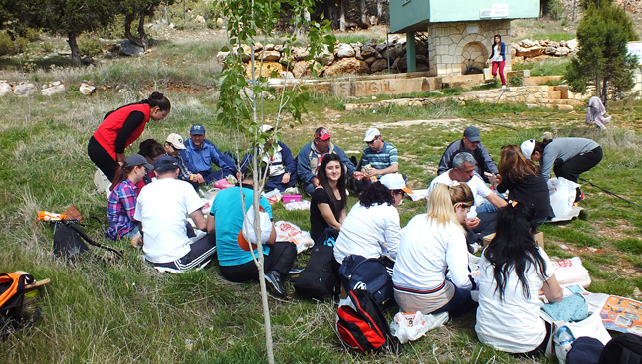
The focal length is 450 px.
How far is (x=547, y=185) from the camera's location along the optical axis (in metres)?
5.17

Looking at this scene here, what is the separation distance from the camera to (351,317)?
2.95 meters

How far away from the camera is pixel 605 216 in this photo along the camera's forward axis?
5.33m

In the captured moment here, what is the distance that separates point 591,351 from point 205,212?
4368mm

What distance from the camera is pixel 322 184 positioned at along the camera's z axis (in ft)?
15.8

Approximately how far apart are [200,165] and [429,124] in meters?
6.35

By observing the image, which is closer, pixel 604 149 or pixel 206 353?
pixel 206 353

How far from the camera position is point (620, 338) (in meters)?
2.19

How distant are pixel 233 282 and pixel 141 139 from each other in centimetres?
530

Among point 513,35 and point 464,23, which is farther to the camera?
point 513,35

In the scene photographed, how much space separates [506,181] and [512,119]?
7493 millimetres

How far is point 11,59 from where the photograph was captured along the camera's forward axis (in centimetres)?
2339

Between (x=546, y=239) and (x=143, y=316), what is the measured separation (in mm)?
4024

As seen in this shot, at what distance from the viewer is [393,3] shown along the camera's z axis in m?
20.2

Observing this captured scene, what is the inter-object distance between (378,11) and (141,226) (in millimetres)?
28977

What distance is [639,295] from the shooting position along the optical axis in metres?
3.56

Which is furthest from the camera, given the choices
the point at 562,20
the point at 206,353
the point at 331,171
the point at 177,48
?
the point at 562,20

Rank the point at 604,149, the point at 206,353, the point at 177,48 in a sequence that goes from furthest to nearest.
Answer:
the point at 177,48 > the point at 604,149 > the point at 206,353

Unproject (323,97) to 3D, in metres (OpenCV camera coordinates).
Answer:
(0.09, -2.68, 14.26)

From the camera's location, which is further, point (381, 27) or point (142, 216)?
point (381, 27)

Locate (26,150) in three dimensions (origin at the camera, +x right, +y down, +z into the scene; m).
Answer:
(-4.88, -0.52, 7.43)

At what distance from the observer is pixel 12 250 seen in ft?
13.6

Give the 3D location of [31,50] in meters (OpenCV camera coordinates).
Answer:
(-16.93, -7.71, 26.20)
